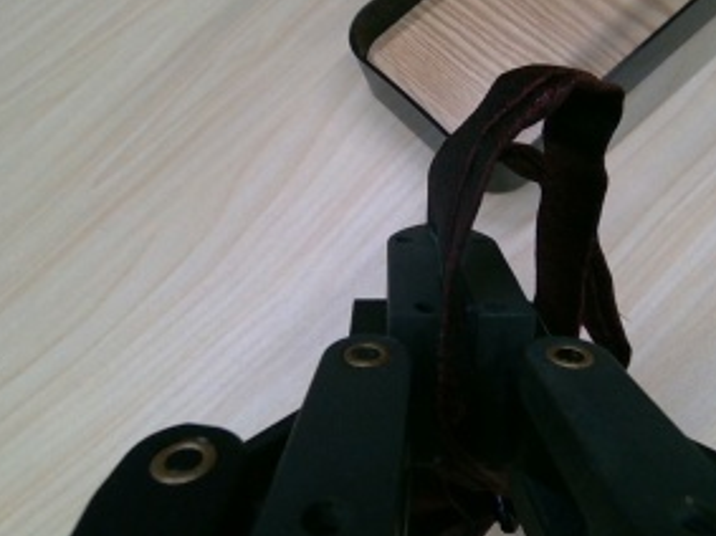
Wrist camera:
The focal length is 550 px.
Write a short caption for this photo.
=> Gripper holding a dark fabric strap
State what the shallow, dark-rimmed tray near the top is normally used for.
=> It is normally used for holding or carrying small items.
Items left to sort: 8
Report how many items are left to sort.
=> 8 items
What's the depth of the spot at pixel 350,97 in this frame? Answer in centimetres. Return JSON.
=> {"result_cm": 26}
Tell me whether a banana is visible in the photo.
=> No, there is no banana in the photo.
